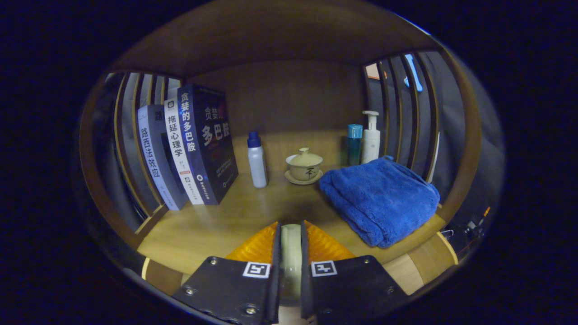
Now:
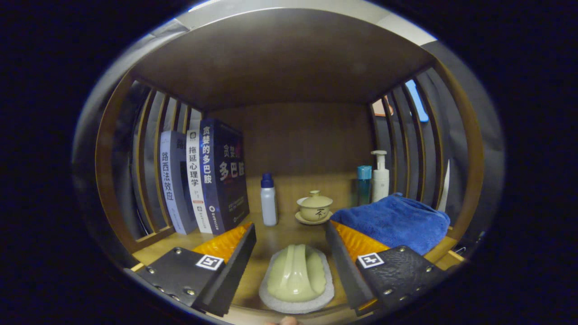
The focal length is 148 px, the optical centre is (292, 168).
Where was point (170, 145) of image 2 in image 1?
[148, 120]
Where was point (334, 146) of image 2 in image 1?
[323, 103]
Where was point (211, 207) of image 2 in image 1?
[199, 176]
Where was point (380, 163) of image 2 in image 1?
[371, 123]
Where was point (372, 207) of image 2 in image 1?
[363, 169]
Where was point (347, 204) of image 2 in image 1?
[336, 162]
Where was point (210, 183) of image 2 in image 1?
[194, 151]
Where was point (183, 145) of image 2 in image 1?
[161, 116]
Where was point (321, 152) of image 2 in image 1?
[309, 109]
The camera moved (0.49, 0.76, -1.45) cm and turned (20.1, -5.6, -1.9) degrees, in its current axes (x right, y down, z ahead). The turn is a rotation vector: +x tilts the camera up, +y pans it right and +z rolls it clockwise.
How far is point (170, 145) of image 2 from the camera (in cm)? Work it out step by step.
Match in image 1: (148, 120)
Lens distortion: too large to triangulate
Depth ≈ 21.3 cm
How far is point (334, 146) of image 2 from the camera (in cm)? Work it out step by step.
Match in image 1: (323, 103)
Lens distortion: too large to triangulate
Depth ≈ 40.5 cm
